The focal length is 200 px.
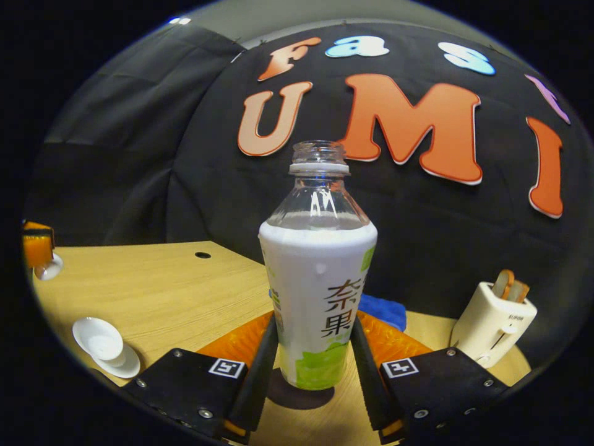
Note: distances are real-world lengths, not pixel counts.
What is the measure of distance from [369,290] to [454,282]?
8.17 inches

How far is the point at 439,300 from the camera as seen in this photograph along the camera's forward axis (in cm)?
33.8

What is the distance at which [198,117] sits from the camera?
0.75m

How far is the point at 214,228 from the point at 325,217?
69.2 centimetres

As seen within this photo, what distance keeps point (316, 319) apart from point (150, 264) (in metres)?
0.51

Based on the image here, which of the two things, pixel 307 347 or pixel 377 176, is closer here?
pixel 307 347

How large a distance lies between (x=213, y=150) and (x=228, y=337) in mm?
778

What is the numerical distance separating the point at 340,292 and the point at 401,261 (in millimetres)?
371

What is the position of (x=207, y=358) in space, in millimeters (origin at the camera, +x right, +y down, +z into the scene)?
(-45, 73, 67)

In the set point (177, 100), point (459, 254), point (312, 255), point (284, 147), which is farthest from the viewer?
point (177, 100)

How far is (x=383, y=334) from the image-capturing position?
0.10 meters

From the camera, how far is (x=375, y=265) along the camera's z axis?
416mm

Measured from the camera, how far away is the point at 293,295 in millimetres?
86

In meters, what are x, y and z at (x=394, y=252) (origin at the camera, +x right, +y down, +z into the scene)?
(0.211, 0.072, 0.389)

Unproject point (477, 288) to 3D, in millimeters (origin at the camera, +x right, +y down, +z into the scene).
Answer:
(365, 150, 256)

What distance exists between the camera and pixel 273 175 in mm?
533

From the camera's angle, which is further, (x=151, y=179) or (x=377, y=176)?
(x=151, y=179)

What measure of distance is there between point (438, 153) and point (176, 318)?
60.0 centimetres

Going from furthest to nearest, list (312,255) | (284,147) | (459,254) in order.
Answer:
(284,147), (459,254), (312,255)

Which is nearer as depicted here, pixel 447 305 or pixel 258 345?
pixel 258 345

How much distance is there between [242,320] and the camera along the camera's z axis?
29.2cm

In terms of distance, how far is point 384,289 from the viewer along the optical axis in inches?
15.99

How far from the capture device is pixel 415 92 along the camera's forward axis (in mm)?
311
